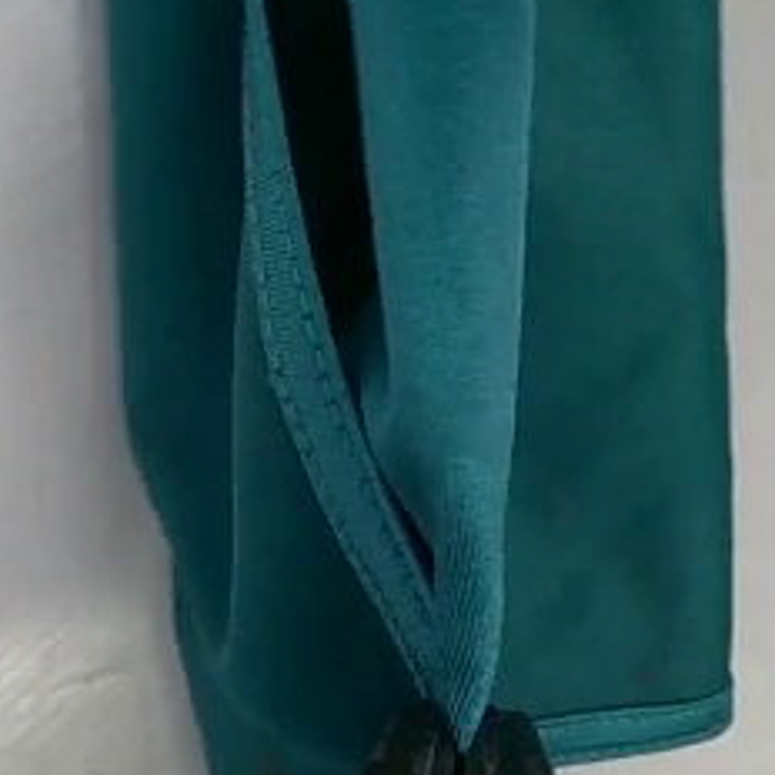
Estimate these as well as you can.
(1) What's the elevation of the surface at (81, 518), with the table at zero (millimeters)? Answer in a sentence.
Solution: Relative to the table, the height of the surface at (81, 518) is 0 mm.
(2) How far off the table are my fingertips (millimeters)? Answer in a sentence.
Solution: The tool tip's height over the table is 58 mm.
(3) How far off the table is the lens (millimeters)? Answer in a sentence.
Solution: The camera is 181 mm above the table.
